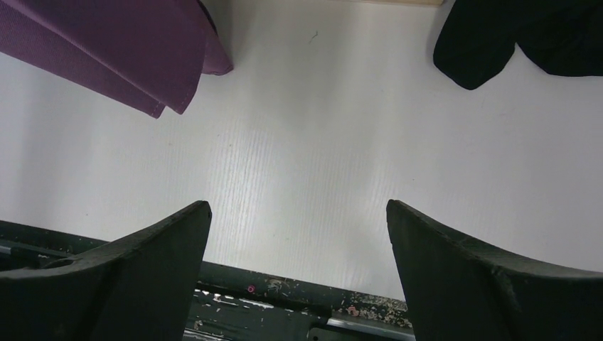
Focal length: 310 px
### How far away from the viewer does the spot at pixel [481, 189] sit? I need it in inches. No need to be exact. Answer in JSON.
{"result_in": 14}

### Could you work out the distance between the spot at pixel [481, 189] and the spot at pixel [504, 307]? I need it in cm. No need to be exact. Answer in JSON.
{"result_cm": 34}

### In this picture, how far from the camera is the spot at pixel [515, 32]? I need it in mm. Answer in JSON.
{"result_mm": 289}

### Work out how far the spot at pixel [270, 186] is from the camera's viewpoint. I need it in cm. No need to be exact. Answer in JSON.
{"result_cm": 40}

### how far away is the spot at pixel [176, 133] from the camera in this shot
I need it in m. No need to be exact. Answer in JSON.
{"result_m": 0.41}

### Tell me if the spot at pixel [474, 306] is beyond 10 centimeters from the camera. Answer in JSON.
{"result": false}

